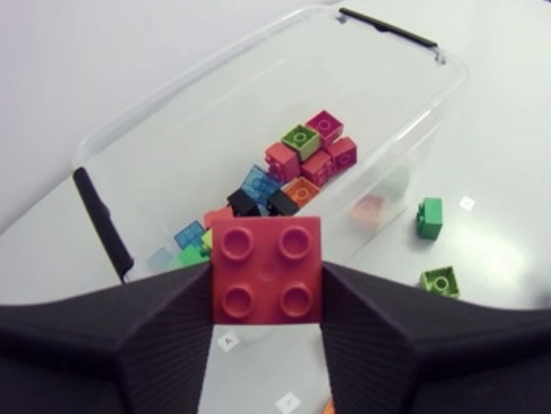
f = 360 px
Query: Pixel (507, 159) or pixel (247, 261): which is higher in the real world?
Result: pixel (247, 261)
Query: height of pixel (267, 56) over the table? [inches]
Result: 6.0
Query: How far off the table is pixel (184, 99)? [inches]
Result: 6.2
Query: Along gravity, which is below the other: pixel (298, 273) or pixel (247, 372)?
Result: pixel (247, 372)
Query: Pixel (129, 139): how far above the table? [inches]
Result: 6.1
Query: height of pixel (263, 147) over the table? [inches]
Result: 2.2
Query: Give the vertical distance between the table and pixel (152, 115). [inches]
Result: 6.3
